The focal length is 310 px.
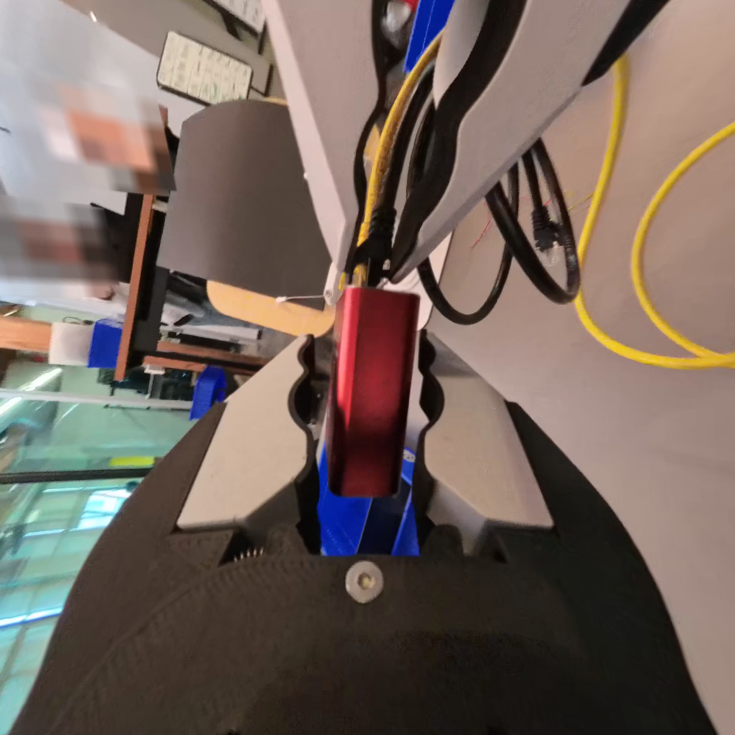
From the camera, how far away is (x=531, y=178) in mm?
175

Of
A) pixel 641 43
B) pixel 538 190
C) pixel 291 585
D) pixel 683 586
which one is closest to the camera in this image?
pixel 291 585

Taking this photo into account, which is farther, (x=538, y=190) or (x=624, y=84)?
(x=624, y=84)

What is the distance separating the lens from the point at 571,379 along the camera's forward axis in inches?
13.21

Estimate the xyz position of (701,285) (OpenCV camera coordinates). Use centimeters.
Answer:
(28.5, -7.0, 26.3)

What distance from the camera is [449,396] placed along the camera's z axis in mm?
94

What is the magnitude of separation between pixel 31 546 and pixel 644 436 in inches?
277.50

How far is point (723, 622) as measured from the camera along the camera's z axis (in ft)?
0.746

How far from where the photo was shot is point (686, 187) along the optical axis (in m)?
0.281

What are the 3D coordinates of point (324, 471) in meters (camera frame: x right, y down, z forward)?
(-0.079, 0.191, 0.567)

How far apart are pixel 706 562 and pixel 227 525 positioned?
0.360m

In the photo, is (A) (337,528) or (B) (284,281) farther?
(A) (337,528)

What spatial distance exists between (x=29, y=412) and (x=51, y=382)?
0.517m

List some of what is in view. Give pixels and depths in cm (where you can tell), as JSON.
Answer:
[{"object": "black plug", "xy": [379, 234], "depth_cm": 10.1}, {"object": "red switch", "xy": [369, 397], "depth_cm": 9.3}, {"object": "white table", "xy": [577, 457]}]

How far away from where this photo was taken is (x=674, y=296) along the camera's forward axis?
277 mm

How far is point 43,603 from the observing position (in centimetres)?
427.5

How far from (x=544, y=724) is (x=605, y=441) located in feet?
1.123

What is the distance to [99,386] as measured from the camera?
460.8cm
